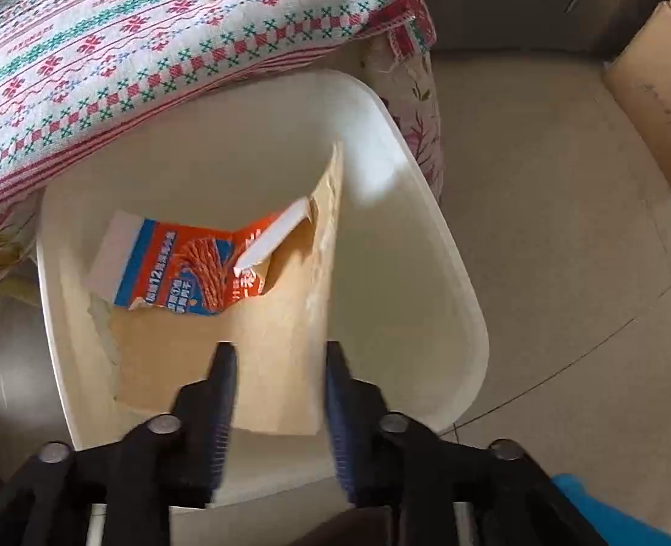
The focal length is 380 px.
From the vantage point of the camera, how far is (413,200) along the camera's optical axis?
20.4cm

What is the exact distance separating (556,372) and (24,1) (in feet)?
2.439

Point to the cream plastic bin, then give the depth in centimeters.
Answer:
(411,220), 20.9 centimeters

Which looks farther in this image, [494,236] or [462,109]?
[462,109]

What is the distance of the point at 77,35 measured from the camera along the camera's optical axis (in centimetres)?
15.0

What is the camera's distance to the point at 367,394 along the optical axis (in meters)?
0.092

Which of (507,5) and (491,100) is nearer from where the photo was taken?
(507,5)

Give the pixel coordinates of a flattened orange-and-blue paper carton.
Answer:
(192,269)

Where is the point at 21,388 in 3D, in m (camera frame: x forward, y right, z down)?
(0.366, -0.426, 0.170)

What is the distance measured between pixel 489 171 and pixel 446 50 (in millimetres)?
245

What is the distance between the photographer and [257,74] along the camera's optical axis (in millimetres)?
197

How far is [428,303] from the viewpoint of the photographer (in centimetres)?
21.0

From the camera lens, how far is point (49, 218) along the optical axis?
0.562ft

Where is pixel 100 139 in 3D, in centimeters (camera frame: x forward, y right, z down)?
(14.5, -11.0, -6.4)

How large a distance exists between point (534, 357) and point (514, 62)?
1.781 feet

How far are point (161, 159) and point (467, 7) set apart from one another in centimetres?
49.5

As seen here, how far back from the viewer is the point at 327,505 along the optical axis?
395mm

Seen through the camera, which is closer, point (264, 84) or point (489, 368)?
point (264, 84)

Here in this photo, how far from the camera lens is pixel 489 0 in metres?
0.421
